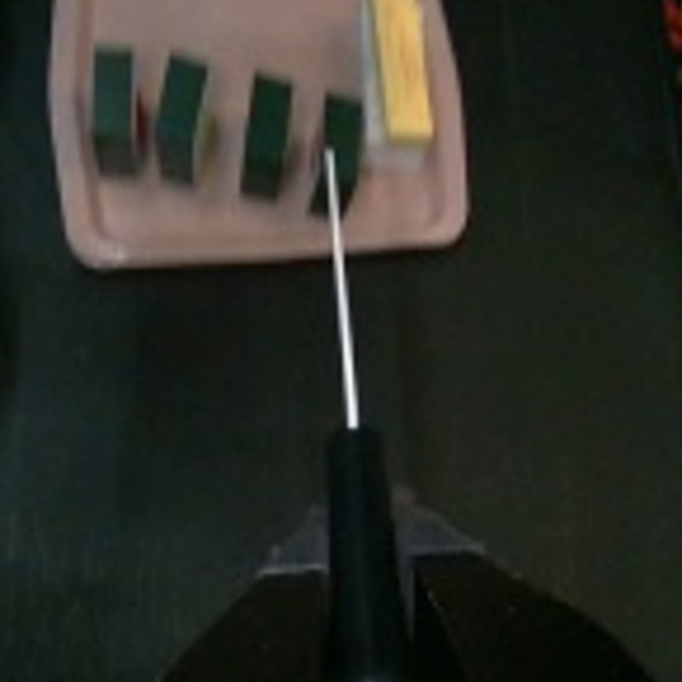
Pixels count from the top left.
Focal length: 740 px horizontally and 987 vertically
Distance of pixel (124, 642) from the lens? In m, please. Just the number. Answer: 0.339
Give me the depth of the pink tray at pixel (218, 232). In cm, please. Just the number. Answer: 40.1
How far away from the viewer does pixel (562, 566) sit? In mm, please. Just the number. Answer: 391
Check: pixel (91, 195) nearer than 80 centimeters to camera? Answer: Yes.
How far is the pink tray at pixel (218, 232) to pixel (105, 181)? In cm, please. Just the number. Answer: 6.2
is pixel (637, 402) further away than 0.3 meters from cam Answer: Yes.
